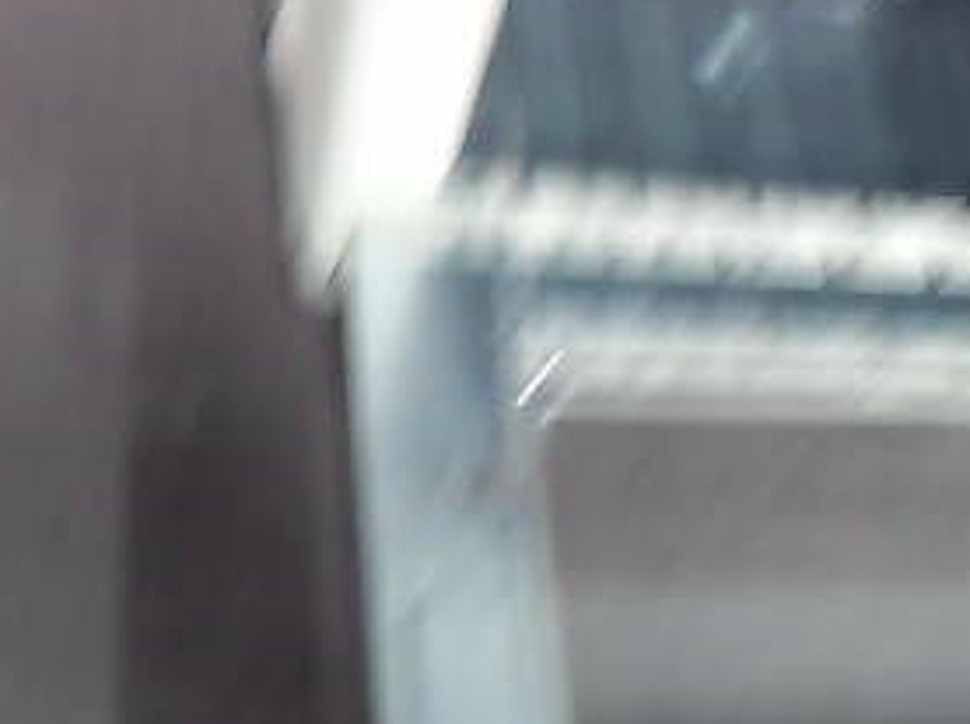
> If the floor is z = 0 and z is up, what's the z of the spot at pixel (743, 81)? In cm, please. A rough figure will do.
Its height is 4cm.
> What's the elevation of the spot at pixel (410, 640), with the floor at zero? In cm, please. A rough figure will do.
It's 5cm up.
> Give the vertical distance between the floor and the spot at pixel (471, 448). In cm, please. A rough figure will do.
Its height is 5cm.
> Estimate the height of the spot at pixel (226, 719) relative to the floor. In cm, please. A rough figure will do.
Its height is 0cm.
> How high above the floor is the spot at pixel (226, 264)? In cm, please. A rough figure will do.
Its height is 0cm.
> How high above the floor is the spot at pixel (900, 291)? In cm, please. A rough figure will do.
It's 4cm up.
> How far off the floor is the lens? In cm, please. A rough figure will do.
It's 32cm up.
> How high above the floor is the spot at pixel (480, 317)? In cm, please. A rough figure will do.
It's 5cm up.
